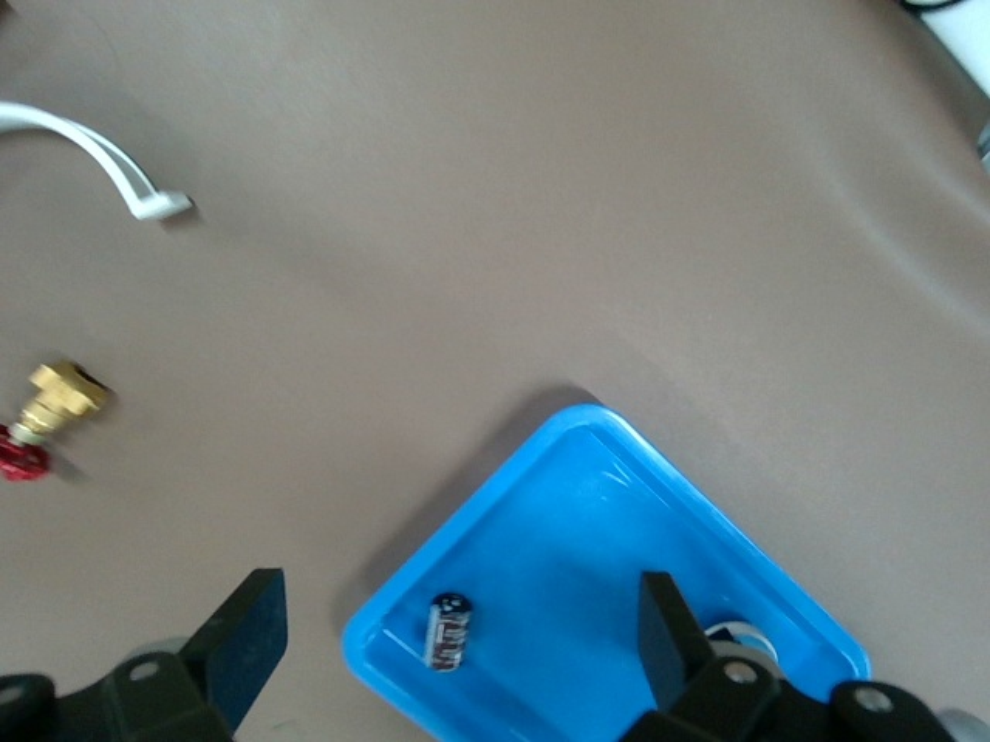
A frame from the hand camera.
Is 200 millimetres more than the distance from the fingertips to the capacitor at pixel (446, 631)? Return JSON. -> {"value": false}
Is 300 millimetres more than the distance from the fingertips to the brass valve at pixel (45, 418)? Return JSON. -> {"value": false}
